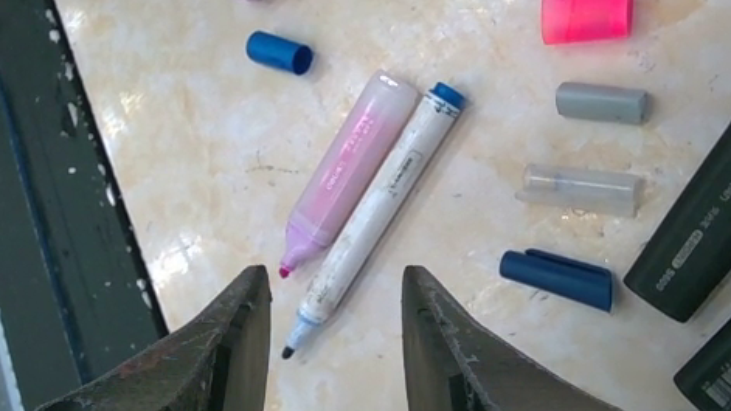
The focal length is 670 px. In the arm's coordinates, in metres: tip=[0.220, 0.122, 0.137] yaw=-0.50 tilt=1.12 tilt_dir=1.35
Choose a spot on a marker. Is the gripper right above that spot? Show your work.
Marker: at (443, 101)
Going straight down, the gripper lands at: (507, 294)
Offset right in the picture: about -0.019 m
Offset up in the picture: about 0.076 m
Picture right, in the arm's axes = (cos(yaw), sin(yaw)) = (cos(-0.50), sin(-0.50)) = (0.878, -0.479)
Picture up, in the arm's axes = (-sin(yaw), cos(yaw)) = (0.479, 0.878)
Move = offset right * picture right + offset up * picture up = -0.019 * (0.878, -0.479) + 0.076 * (0.479, 0.878) = (0.020, 0.076) m
New position = tip + move = (0.220, 0.122) + (0.020, 0.076) = (0.240, 0.198) m
Distance to move = sqrt(0.020^2 + 0.076^2) = 0.079 m
Lined up (within 0.02 m)? 0.079 >= 0.02, so no
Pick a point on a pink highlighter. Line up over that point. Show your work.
Pink highlighter: at (388, 101)
Going straight down, the gripper lands at: (507, 294)
Offset right in the picture: about -0.044 m
Offset up in the picture: about 0.081 m
Picture right, in the arm's axes = (cos(yaw), sin(yaw)) = (cos(-0.50), sin(-0.50)) = (0.878, -0.479)
Picture up, in the arm's axes = (-sin(yaw), cos(yaw)) = (0.479, 0.878)
Move = offset right * picture right + offset up * picture up = -0.044 * (0.878, -0.479) + 0.081 * (0.479, 0.878) = (0.000, 0.092) m
New position = tip + move = (0.220, 0.122) + (0.000, 0.092) = (0.220, 0.214) m
Distance to move = sqrt(0.000^2 + 0.092^2) = 0.092 m
Lined up before the move (within 0.02 m)? 0.092 >= 0.02, so no
